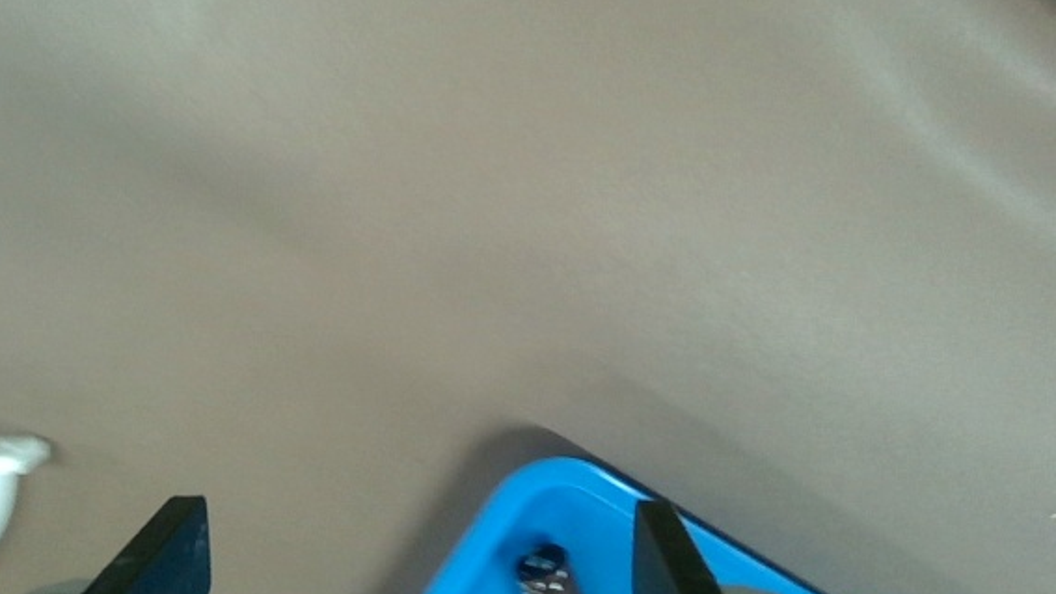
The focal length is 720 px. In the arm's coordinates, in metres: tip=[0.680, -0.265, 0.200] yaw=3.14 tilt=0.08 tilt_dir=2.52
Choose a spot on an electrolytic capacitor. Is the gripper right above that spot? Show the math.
Electrolytic capacitor: at (548, 587)
Going straight down, the gripper lands at: (418, 334)
Gap right in the image ≈ 0.062 m
Gap up in the image ≈ -0.128 m
Image right, in the arm's axes = (cos(yaw), sin(yaw)) = (cos(3.14), sin(3.14)) = (-1.000, 0.002)
Image up, in the arm's axes = (-sin(yaw), cos(yaw)) = (-0.002, -1.000)
Move = gap right × image right + gap up × image up = 0.062 × (-1.000, 0.002) + (-0.128) × (-0.002, -1.000) = (-0.062, 0.128) m
Target = tip + move = (0.680, -0.265) + (-0.062, 0.128) = (0.618, -0.137) m
Distance to move = √((-0.062)² + 0.128²) = 0.142 m
Lined up (within 0.02 m)? 0.142 ≥ 0.02, so no
